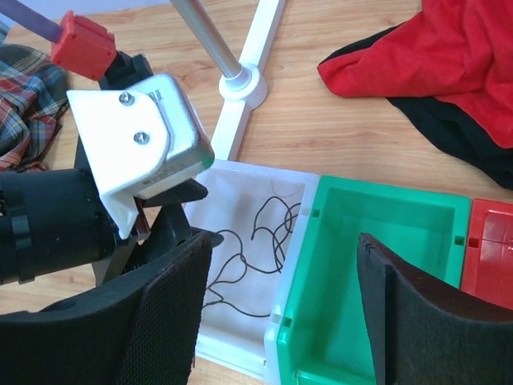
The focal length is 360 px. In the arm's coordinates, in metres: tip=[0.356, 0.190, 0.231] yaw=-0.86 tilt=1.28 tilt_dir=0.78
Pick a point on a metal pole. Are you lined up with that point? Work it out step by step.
Metal pole: at (193, 16)
Spot straight below the gripper: (350, 302)
Error right in the image ≈ -0.117 m
Error up in the image ≈ 0.254 m
Image right, in the arm's axes = (cos(yaw), sin(yaw)) = (cos(-0.86), sin(-0.86)) = (0.652, -0.758)
Image up, in the arm's axes = (-sin(yaw), cos(yaw)) = (0.758, 0.652)
Move = error right * image right + error up * image up = -0.117 * (0.652, -0.758) + 0.254 * (0.758, 0.652) = (0.116, 0.254) m
Target = tip + move = (0.356, 0.190) + (0.116, 0.254) = (0.472, 0.444) m
Length of the move = sqrt(0.116^2 + 0.254^2) = 0.279 m
Lined up (within 0.02 m)? 0.279 >= 0.02, so no
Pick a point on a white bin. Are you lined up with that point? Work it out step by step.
White bin: at (237, 336)
Spot straight below the gripper: (350, 302)
Error right in the image ≈ -0.112 m
Error up in the image ≈ -0.029 m
Image right, in the arm's axes = (cos(yaw), sin(yaw)) = (cos(-0.86), sin(-0.86)) = (0.652, -0.758)
Image up, in the arm's axes = (-sin(yaw), cos(yaw)) = (0.758, 0.652)
Move = error right * image right + error up * image up = -0.112 * (0.652, -0.758) + (-0.029) * (0.758, 0.652) = (-0.095, 0.066) m
Target = tip + move = (0.356, 0.190) + (-0.095, 0.066) = (0.261, 0.256) m
Length of the move = sqrt((-0.095)^2 + 0.066^2) = 0.116 m
Lined up (within 0.02 m)? 0.116 >= 0.02, so no
